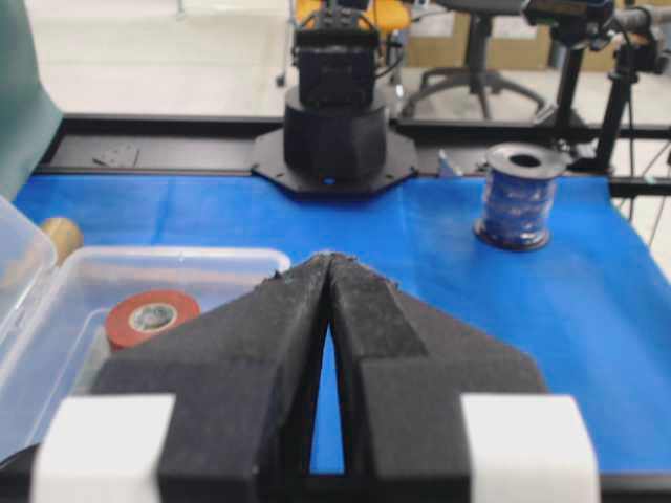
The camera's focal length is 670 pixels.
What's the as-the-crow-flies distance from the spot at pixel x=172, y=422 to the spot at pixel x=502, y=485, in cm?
Looks like 4 cm.
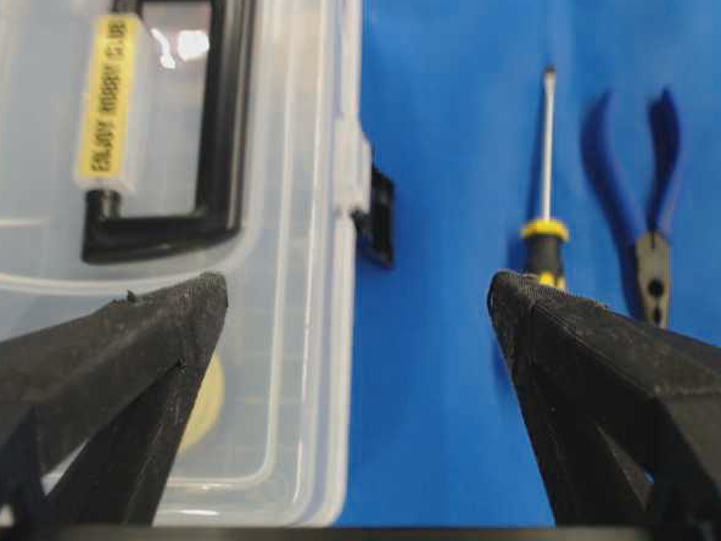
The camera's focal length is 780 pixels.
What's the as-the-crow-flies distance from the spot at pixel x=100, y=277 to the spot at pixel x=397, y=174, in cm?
Looks like 19 cm.
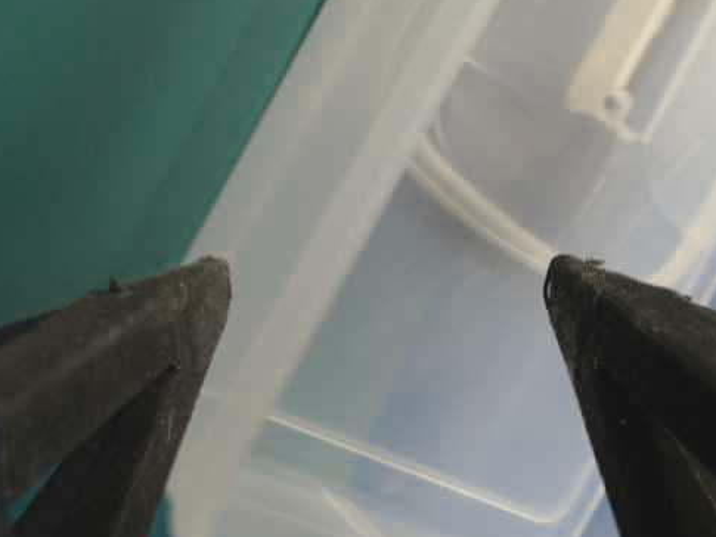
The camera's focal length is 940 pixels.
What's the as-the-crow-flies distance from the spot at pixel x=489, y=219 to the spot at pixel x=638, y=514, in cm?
Looks like 12 cm.
